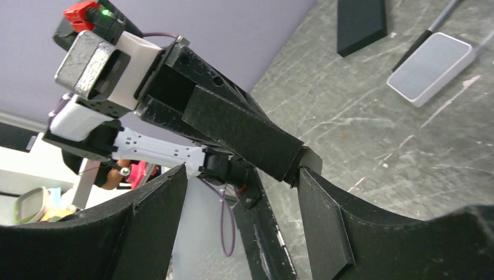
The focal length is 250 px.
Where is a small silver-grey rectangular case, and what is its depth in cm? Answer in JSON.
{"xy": [431, 67], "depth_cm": 38.5}
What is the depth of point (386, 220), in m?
0.063
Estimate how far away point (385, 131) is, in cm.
43.3
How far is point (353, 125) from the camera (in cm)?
48.9
